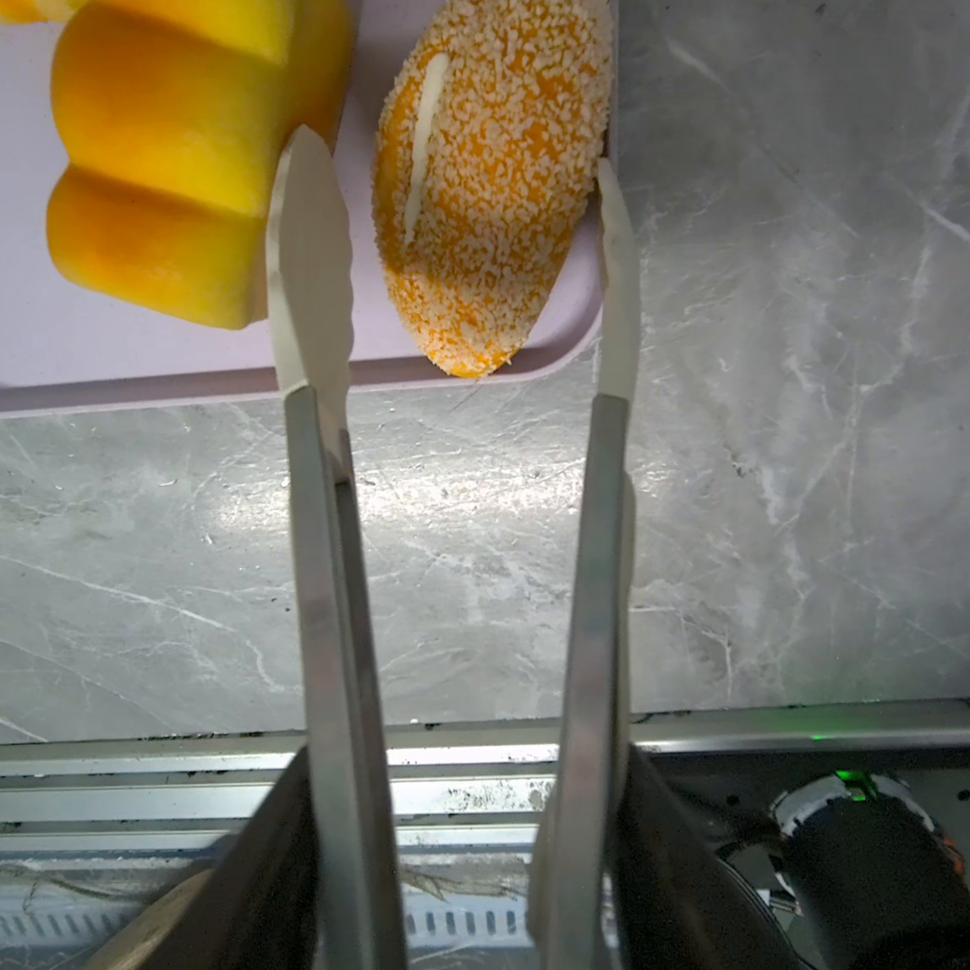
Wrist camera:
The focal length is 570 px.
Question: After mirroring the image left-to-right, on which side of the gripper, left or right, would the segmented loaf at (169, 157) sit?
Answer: right

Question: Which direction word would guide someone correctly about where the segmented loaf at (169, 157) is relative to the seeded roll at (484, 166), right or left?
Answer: left

